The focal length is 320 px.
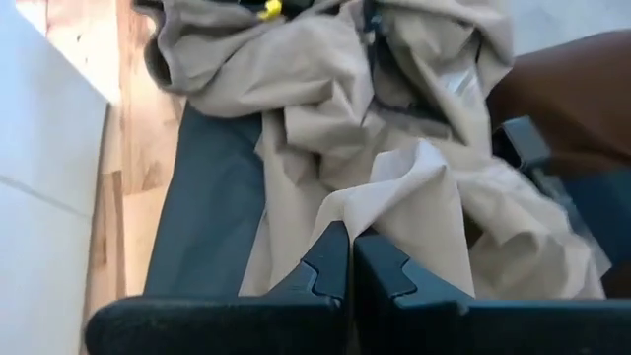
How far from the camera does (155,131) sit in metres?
0.352

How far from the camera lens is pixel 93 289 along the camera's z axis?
286 mm

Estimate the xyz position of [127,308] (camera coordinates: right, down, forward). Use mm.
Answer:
(-21, 14, 34)

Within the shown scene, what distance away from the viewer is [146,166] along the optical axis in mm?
335

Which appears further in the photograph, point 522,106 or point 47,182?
point 522,106

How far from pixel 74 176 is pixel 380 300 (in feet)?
1.039

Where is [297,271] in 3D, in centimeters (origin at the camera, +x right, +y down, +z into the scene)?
(-0.5, 2.0, 6.9)

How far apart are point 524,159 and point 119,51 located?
1.537 feet

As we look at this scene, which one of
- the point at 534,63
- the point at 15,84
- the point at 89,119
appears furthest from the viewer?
the point at 534,63

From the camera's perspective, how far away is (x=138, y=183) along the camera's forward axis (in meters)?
0.327

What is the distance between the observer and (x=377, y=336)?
0.236 ft

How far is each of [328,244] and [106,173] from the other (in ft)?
1.096

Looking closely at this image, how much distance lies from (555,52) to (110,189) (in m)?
0.693

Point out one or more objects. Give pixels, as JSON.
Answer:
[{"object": "khaki garment", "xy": [394, 201]}]

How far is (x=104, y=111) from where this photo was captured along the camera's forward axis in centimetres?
34.7

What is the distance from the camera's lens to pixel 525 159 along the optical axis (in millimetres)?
272

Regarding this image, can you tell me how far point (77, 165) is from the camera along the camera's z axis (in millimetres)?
289
